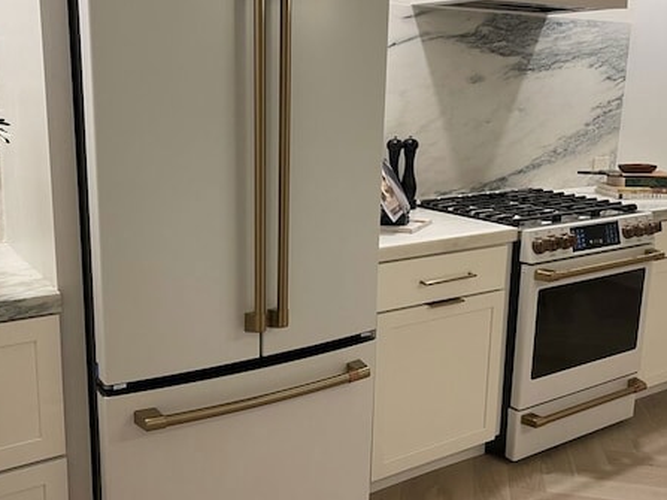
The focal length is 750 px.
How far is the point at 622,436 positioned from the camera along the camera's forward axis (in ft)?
10.0

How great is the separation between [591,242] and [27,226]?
1.88 m

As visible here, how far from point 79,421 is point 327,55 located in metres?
1.05

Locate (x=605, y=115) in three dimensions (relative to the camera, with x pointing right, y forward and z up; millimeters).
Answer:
(1271, 3607, 631)

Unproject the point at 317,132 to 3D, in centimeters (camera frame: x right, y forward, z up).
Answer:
(-4, 182, 29)

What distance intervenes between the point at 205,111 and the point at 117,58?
8.7 inches

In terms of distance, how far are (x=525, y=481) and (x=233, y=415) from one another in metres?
1.29

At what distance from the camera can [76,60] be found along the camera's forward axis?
1.58 metres

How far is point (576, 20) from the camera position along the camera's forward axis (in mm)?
3370

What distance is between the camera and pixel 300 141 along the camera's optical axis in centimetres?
180

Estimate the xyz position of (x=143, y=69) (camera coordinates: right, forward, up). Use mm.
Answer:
(-395, 1547, 377)

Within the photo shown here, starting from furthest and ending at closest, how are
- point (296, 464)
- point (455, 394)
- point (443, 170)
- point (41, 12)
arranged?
point (443, 170) → point (455, 394) → point (296, 464) → point (41, 12)

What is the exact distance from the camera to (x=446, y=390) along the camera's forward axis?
2.52m

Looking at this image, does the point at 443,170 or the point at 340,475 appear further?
the point at 443,170

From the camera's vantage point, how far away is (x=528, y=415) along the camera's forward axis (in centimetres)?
271

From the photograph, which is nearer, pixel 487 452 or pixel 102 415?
pixel 102 415

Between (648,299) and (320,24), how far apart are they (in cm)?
199

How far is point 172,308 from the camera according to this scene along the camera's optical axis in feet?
5.55

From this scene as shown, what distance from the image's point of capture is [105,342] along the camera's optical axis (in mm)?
1629

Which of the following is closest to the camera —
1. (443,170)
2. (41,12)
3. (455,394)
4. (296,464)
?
(41,12)

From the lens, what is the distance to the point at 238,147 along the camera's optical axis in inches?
66.9

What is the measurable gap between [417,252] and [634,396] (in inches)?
57.8

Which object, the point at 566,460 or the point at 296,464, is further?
the point at 566,460
